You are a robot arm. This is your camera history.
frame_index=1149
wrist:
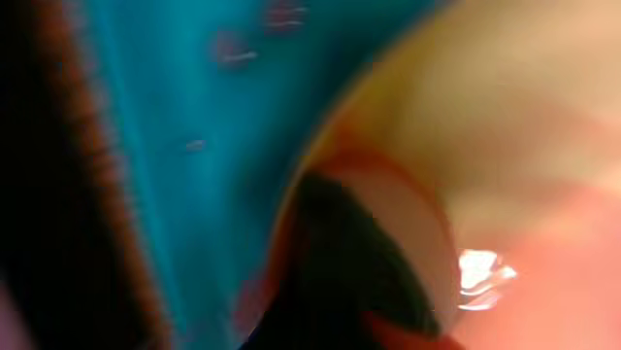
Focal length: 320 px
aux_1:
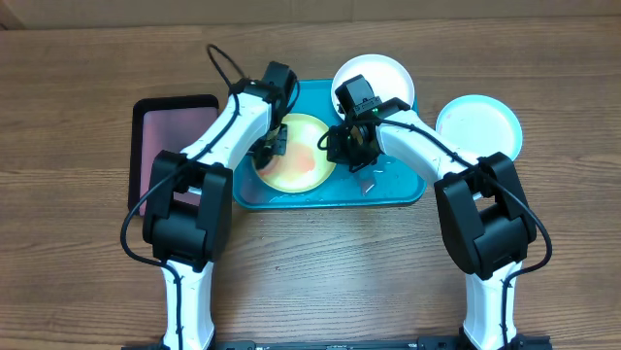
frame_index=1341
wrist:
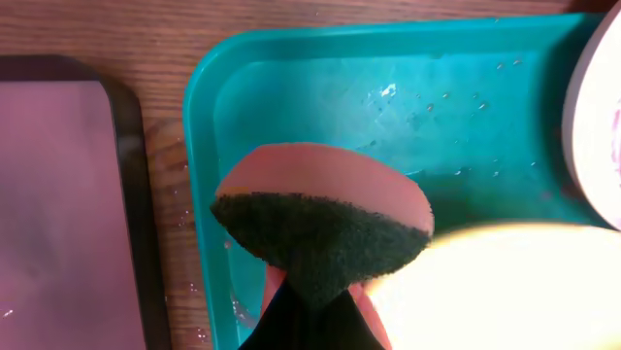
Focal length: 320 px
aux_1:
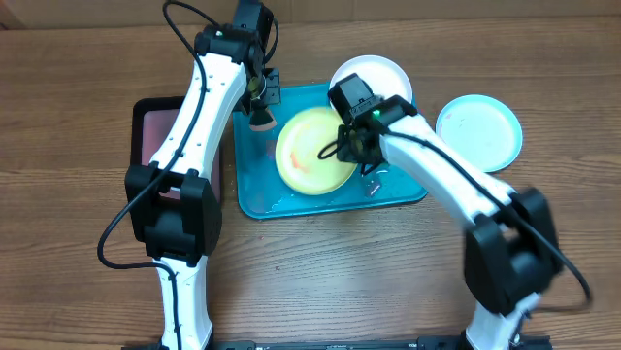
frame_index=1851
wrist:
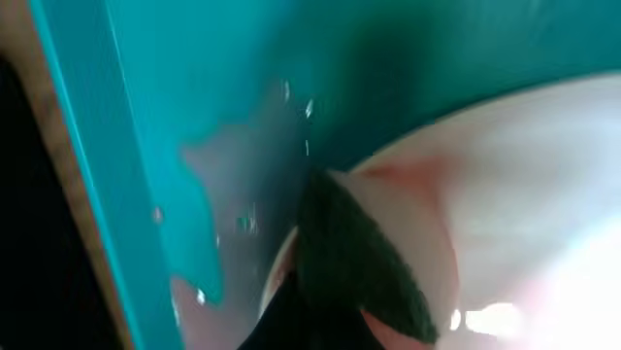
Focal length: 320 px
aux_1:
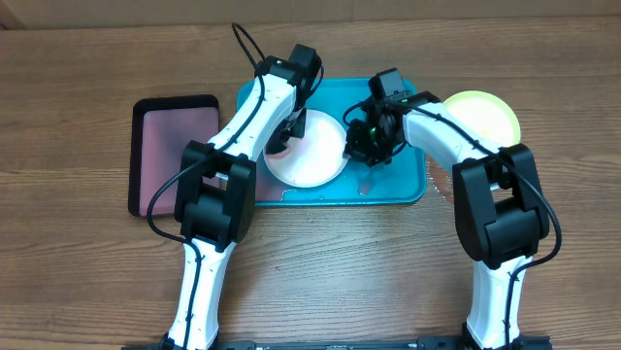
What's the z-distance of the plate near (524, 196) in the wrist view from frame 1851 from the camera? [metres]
Approximately 0.083 metres
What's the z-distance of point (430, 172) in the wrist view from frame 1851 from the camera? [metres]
Approximately 0.087 metres
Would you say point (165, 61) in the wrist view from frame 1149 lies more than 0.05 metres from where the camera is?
Yes
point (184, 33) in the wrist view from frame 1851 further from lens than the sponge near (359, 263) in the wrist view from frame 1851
Yes
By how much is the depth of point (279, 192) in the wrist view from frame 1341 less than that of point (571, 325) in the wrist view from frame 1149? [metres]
0.021 metres
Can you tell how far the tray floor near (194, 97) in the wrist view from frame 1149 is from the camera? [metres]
Approximately 0.098 metres
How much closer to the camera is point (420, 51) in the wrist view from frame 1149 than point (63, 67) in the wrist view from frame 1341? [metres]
0.089 metres
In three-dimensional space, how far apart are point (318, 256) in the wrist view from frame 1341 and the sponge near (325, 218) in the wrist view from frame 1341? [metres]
Approximately 0.009 metres
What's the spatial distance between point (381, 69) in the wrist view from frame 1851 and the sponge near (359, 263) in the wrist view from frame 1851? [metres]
Approximately 0.052 metres
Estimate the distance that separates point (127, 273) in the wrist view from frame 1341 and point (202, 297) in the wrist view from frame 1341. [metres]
Approximately 0.054 metres
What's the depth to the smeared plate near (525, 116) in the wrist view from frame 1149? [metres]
Approximately 0.079 metres
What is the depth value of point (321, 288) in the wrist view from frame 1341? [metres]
Approximately 0.073 metres
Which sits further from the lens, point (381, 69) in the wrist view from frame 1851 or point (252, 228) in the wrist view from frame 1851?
Point (252, 228) in the wrist view from frame 1851
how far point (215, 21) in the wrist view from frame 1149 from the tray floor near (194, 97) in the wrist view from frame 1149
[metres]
Approximately 0.023 metres
